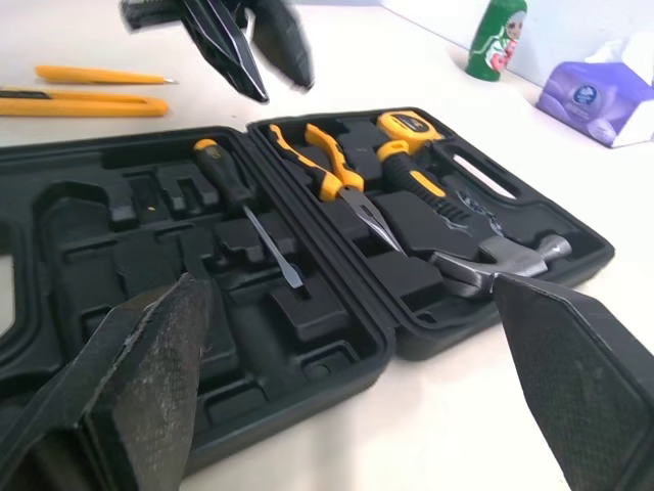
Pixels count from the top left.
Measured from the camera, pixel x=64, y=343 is 17.7 cm away.
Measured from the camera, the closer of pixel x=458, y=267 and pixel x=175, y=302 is pixel x=175, y=302.
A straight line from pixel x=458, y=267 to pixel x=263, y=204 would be 12.8 cm long.
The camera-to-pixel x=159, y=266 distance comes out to 20.9 cm.
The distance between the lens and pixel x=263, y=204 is 26.3 cm.
